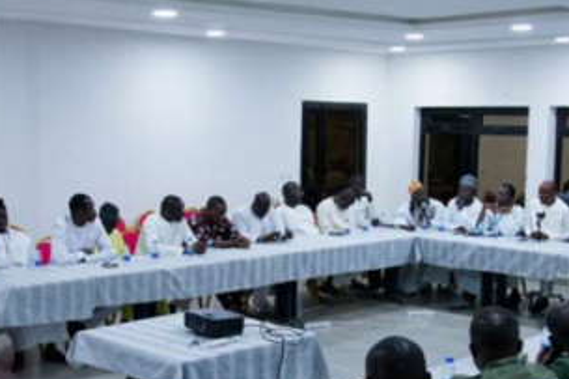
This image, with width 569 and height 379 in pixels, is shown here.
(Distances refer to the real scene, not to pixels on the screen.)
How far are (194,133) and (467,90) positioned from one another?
3611 mm

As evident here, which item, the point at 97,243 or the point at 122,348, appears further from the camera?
the point at 97,243

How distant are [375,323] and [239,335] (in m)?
3.39

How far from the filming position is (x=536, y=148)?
10.4 metres

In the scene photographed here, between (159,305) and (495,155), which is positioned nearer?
(159,305)

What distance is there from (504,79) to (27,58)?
18.4 feet

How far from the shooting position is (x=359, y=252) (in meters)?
7.79

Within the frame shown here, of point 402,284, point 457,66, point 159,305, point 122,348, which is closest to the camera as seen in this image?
point 122,348

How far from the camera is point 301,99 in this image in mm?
11005

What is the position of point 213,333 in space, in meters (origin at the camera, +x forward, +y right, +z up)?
(4.25, -0.35, -0.71)

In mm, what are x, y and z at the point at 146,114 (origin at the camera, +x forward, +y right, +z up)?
(9481, -1495, 800)

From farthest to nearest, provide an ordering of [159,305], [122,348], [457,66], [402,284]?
[457,66], [402,284], [159,305], [122,348]

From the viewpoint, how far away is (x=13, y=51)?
8475 millimetres

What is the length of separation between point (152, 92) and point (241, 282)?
3471 millimetres

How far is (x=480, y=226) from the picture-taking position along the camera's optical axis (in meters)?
8.57

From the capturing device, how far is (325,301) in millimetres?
8539

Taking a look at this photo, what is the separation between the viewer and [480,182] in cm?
1172

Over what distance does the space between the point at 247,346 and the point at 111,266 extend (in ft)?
7.77

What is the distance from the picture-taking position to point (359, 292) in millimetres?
8957

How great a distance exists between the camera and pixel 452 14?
312 inches

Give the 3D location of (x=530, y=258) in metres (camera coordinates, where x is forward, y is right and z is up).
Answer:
(7.39, 2.11, -0.59)

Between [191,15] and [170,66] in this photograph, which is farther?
[170,66]

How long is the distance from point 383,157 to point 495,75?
196cm
